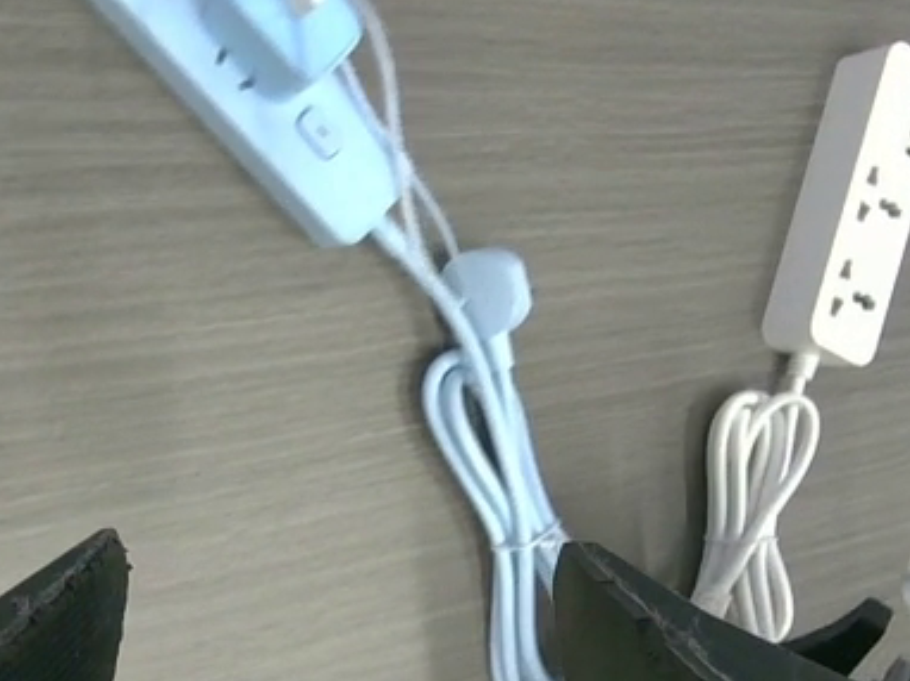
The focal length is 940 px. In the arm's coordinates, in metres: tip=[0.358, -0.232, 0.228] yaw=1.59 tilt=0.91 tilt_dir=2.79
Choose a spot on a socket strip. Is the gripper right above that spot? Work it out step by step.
Socket strip: at (310, 151)
Where the gripper would land: (106, 469)
Gap right in the image ≈ 0.067 m
Gap up in the image ≈ 0.115 m
Image right, in the arm's axes = (cos(yaw), sin(yaw)) = (cos(1.59), sin(1.59)) = (-0.019, 1.000)
Image up, in the arm's axes = (-sin(yaw), cos(yaw)) = (-1.000, -0.019)
Move = gap right × image right + gap up × image up = 0.067 × (-0.019, 1.000) + 0.115 × (-1.000, -0.019) = (-0.116, 0.065) m
Goal = tip + move = (0.358, -0.232) + (-0.116, 0.065) = (0.242, -0.167) m
Distance to move = √((-0.116)² + 0.065²) = 0.133 m
Lined up (within 0.02 m)? 0.133 ≥ 0.02, so no
